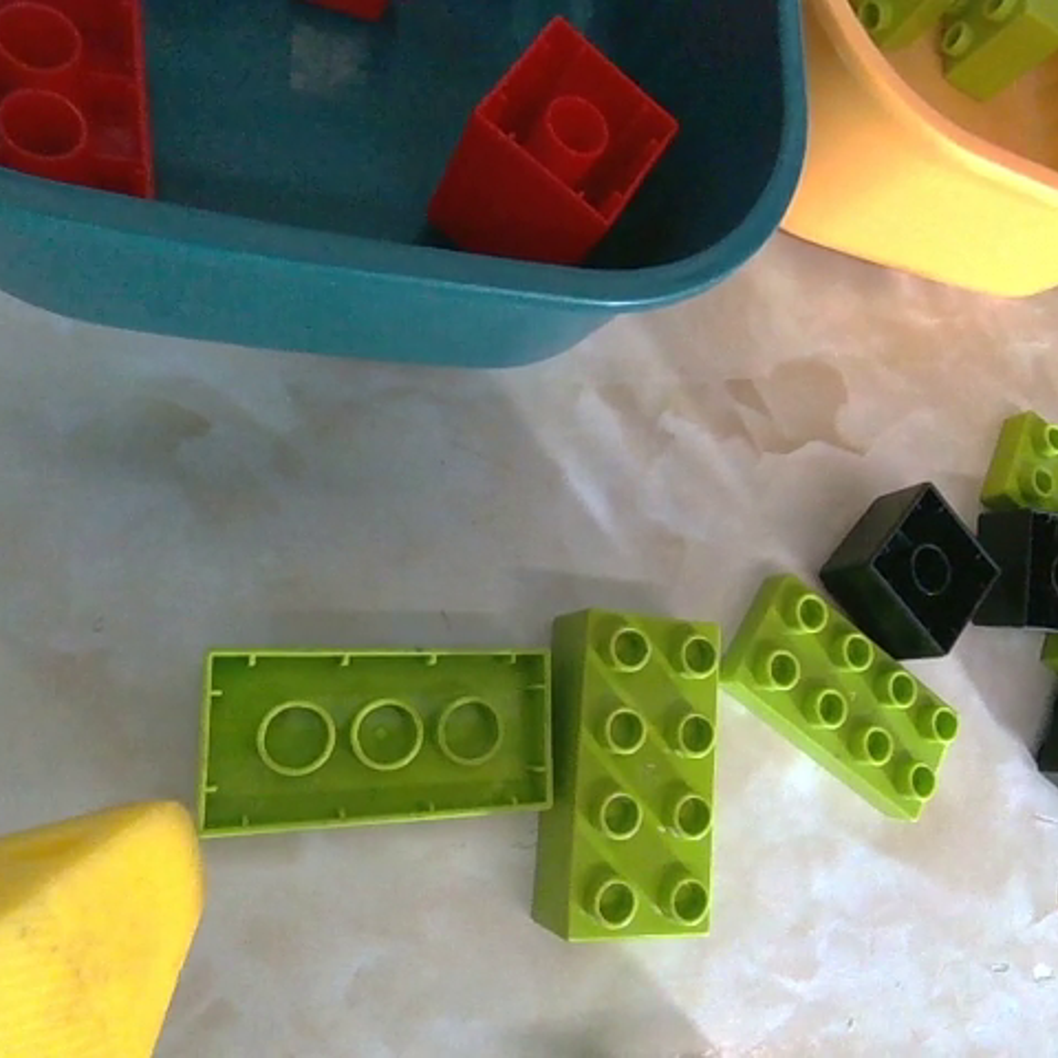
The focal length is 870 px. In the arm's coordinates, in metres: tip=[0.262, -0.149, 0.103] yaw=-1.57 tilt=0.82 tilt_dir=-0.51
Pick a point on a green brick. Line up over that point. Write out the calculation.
Green brick: at (318, 737)
Going straight down, the gripper lands at: (434, 805)
Offset right in the image: about -0.022 m
Offset up in the image: about 0.012 m
Image right, in the arm's axes = (cos(yaw), sin(yaw)) = (cos(-1.57), sin(-1.57)) = (0.001, -1.000)
Image up, in the arm's axes = (-sin(yaw), cos(yaw)) = (1.000, 0.001)
Move = offset right * image right + offset up * image up = -0.022 * (0.001, -1.000) + 0.012 * (1.000, 0.001) = (0.012, 0.022) m
New position = tip + move = (0.262, -0.149) + (0.012, 0.022) = (0.274, -0.127) m
Length of the move = sqrt(0.012^2 + 0.022^2) = 0.025 m
Already lined up (within 0.02 m)? 0.025 >= 0.02, so no
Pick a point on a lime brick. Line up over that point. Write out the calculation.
Lime brick: at (627, 832)
Going straight down, the gripper lands at: (434, 805)
Offset right in the image: about 0.034 m
Offset up in the image: about -0.005 m
Image right, in the arm's axes = (cos(yaw), sin(yaw)) = (cos(-1.57), sin(-1.57)) = (0.001, -1.000)
Image up, in the arm's axes = (-sin(yaw), cos(yaw)) = (1.000, 0.001)
Move = offset right * image right + offset up * image up = 0.034 * (0.001, -1.000) + (-0.005) * (1.000, 0.001) = (-0.005, -0.034) m
New position = tip + move = (0.262, -0.149) + (-0.005, -0.034) = (0.257, -0.183) m
Length of the move = sqrt((-0.005)^2 + (-0.034)^2) = 0.034 m
Already lined up (within 0.02 m)? 0.034 >= 0.02, so no
